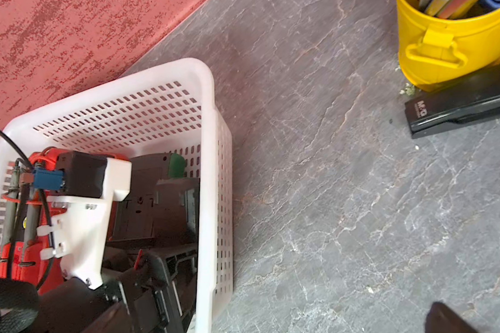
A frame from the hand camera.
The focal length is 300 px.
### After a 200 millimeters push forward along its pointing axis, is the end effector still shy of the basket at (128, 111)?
Yes.

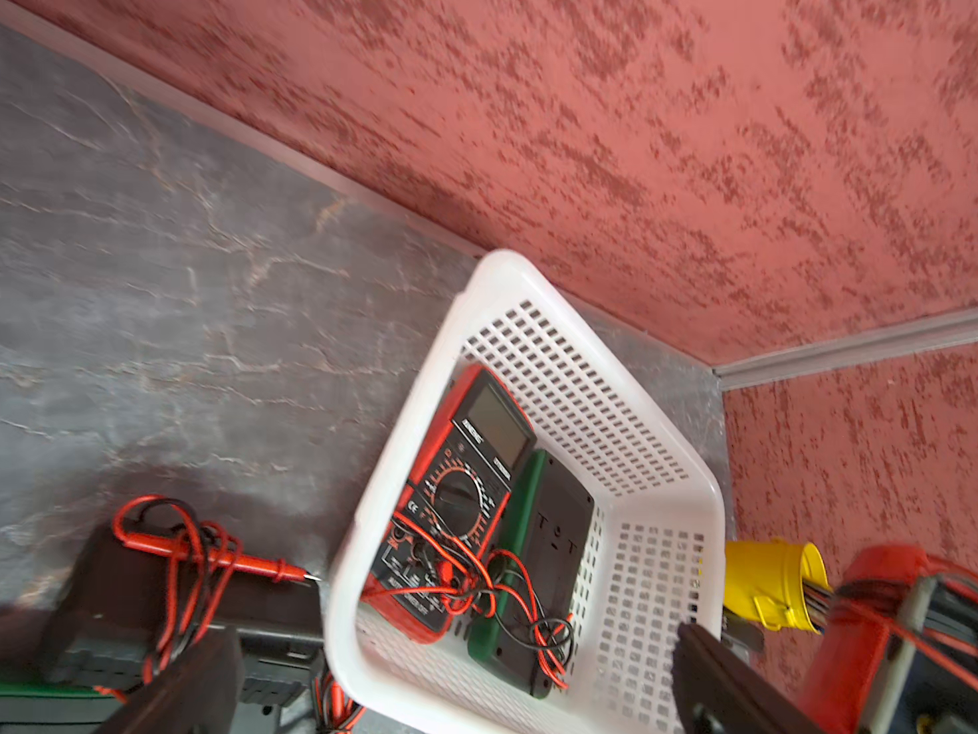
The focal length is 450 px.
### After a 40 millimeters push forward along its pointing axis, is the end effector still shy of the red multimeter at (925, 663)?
Yes.

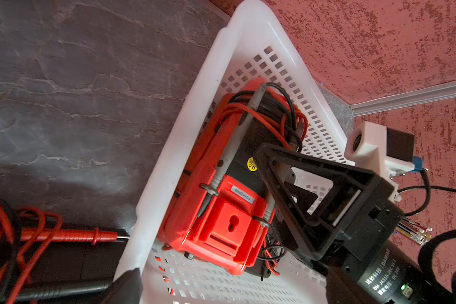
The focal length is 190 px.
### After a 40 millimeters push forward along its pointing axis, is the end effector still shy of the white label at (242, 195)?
Yes.

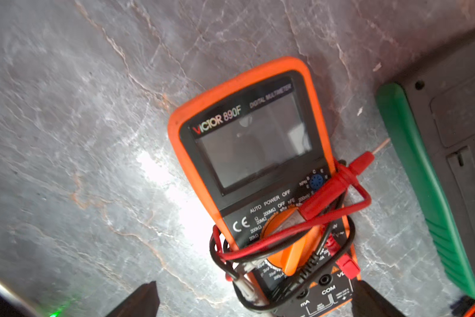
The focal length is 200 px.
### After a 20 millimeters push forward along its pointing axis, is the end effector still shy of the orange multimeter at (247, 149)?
Yes.

